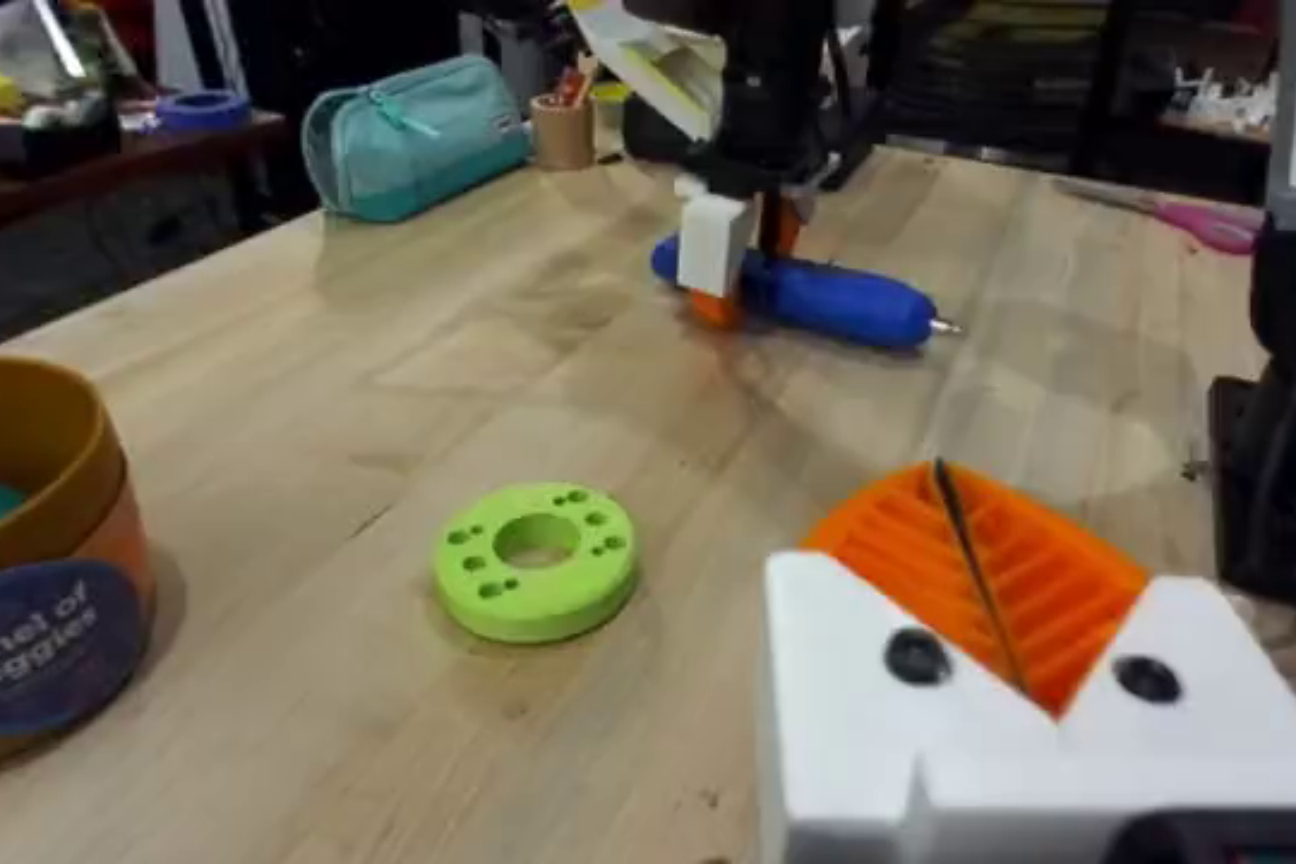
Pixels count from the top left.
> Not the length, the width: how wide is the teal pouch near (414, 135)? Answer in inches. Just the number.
4.4
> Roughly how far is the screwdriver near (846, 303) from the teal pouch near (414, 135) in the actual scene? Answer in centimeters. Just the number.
40.7
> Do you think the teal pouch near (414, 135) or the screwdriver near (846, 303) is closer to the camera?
screwdriver
